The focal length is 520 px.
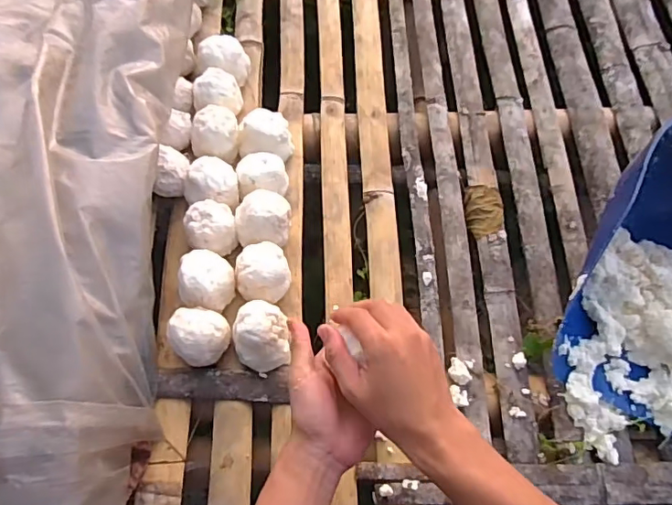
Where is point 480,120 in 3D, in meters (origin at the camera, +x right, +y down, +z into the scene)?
(0.220, -0.199, 0.824)

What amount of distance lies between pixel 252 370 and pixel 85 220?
25.6 cm

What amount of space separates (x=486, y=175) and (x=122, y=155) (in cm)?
49.9

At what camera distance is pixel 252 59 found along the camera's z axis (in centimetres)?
87.6

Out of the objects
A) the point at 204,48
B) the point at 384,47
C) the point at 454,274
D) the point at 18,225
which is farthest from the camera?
the point at 384,47

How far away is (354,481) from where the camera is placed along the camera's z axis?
1.849 feet

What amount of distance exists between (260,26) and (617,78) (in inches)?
23.05

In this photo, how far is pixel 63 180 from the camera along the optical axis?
59.2cm

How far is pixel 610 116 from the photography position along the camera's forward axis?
2.710 ft

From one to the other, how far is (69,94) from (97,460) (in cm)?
47.2

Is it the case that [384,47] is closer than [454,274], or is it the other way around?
[454,274]

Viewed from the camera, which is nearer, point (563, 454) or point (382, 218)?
point (563, 454)

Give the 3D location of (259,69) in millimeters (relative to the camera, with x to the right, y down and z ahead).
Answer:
(-127, -296, 877)

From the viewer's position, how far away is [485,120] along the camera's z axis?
2.706 feet

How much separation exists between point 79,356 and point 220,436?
18.4cm

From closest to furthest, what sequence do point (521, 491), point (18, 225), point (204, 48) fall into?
point (521, 491), point (18, 225), point (204, 48)

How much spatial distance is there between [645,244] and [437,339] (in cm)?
29.7

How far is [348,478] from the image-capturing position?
22.23 inches

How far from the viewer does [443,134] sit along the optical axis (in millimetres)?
804

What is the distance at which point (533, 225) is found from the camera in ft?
2.402

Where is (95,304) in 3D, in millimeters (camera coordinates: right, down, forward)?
(-255, 55, 538)

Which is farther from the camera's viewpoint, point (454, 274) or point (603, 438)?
point (454, 274)

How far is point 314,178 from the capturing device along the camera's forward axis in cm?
81.2
